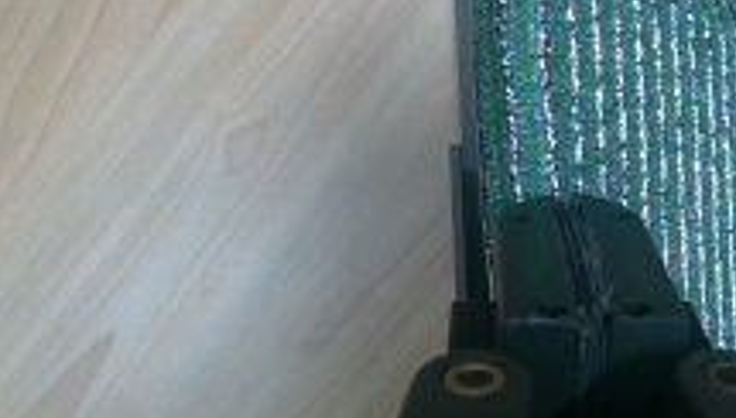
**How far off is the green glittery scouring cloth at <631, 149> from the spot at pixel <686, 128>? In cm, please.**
about 2.4 cm

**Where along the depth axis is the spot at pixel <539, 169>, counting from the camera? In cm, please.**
about 12.1 cm

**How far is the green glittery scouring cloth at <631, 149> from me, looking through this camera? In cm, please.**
about 13.8 cm

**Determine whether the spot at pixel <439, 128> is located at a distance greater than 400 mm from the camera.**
no

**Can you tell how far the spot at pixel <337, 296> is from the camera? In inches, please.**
about 9.4 in

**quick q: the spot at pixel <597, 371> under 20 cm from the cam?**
yes

